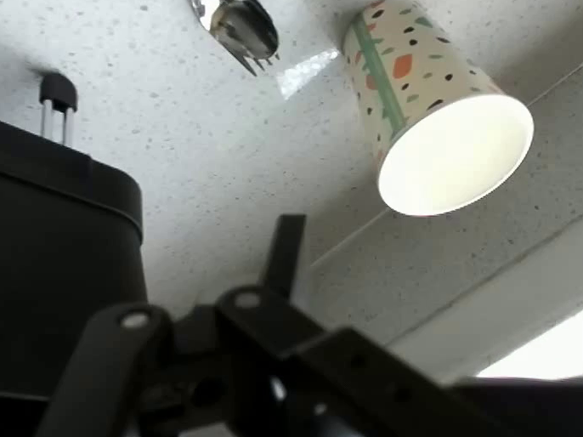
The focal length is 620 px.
**Question:** Looking at this photo's reflection in a mirror, which side of the picture is the paper cup on, right or left?
**Answer:** left

**Question:** Should someone behind the camera, looking the same way, grab the paper cup with their left or right hand if they want to reach across their body?
**Answer:** left

